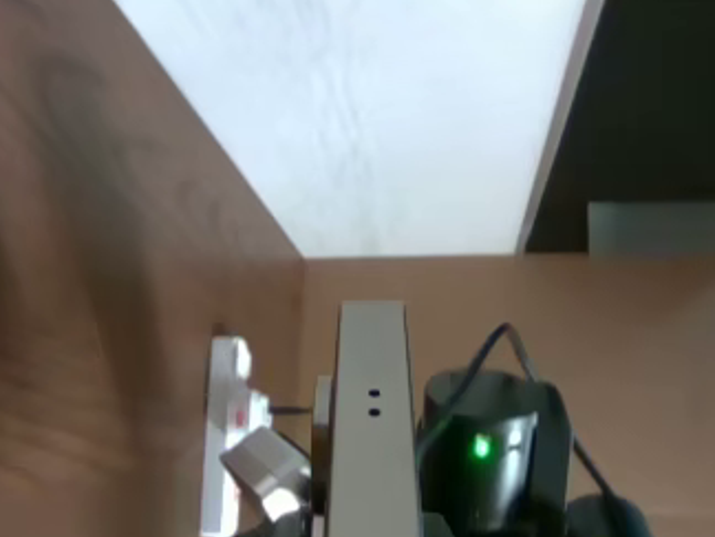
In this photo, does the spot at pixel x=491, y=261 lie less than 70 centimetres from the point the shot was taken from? no
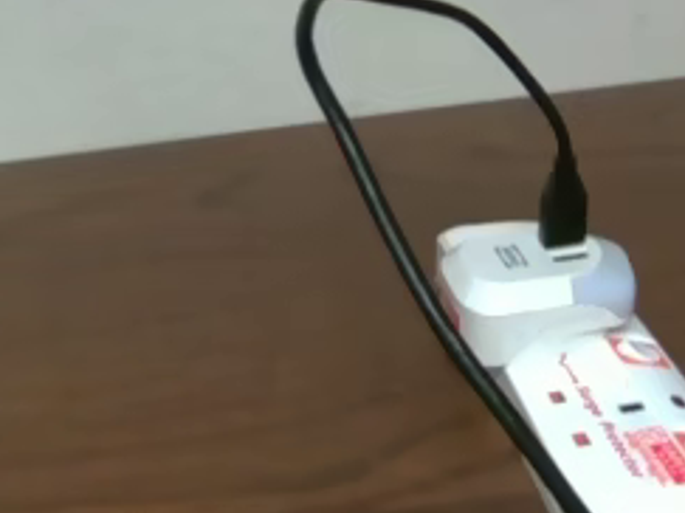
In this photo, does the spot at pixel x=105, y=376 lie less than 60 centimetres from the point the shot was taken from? yes
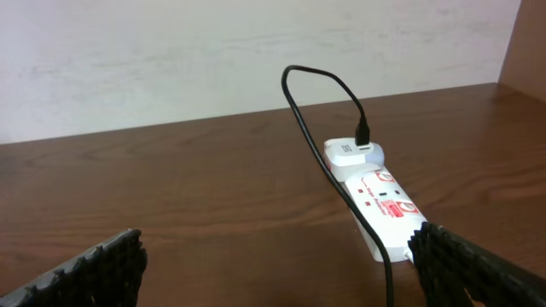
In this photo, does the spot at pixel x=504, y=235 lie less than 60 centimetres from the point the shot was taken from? yes
